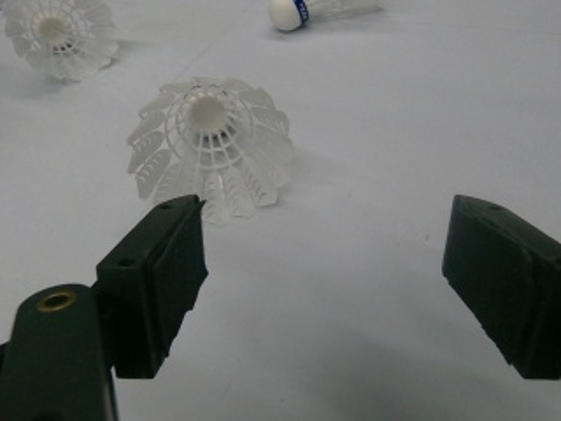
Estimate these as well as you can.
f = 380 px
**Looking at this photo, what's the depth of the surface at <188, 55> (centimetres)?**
26.7

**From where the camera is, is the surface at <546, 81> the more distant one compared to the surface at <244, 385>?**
yes

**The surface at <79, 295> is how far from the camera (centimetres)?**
6.7

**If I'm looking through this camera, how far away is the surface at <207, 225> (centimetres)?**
16.6

